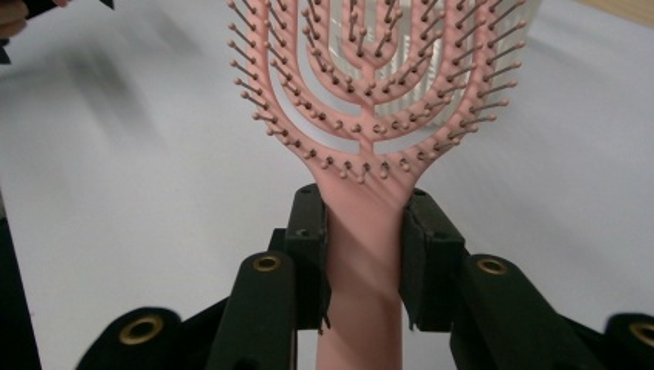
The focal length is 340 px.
**Question:** What's the distance to point (532, 290) from the camera position? Use cm.
**Answer:** 5.9 cm

**Question:** Order point (472, 116) and point (202, 48) by distance to the camera: which is closest?
**Answer:** point (472, 116)

**Question:** How do point (554, 258) and the pink brush near (370, 116) compare, which is closer to the camera?
**Answer:** the pink brush near (370, 116)

**Question:** How far is point (316, 244) from where the picture was taken? Use cm.
**Answer:** 7.2 cm

**Question:** Which object has the greater depth, point (506, 113) or point (566, 185)?
**Answer:** point (506, 113)

**Question:** how far away is the pink brush near (370, 116) from point (202, 48)
Use cm.
**Answer:** 33.3 cm

